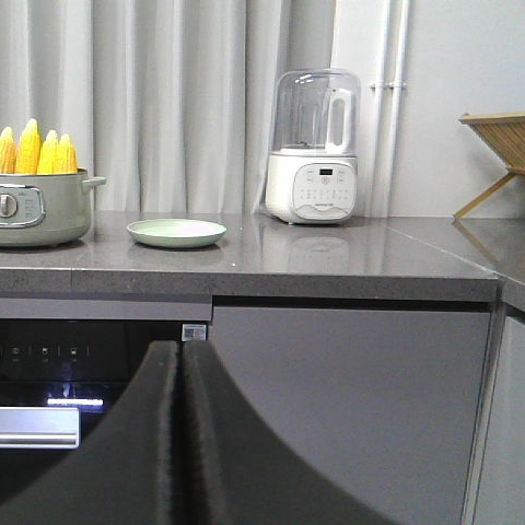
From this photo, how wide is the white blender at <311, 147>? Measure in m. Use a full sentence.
The span of the white blender at <311, 147> from edge to edge is 0.213 m.

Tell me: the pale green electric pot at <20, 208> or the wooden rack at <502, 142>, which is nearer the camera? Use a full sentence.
Between the wooden rack at <502, 142> and the pale green electric pot at <20, 208>, the nearer to the camera turns out to be the pale green electric pot.

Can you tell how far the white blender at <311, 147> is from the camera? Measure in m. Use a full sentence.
The camera is separated from the white blender at <311, 147> by 1.330 m.

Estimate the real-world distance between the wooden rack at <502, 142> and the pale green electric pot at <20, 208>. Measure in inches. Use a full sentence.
The pale green electric pot at <20, 208> lies at a distance from the wooden rack at <502, 142> of about 44.7 in.

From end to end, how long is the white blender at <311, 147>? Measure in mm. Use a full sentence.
The physical length of the white blender at <311, 147> comes to roughly 361 mm.

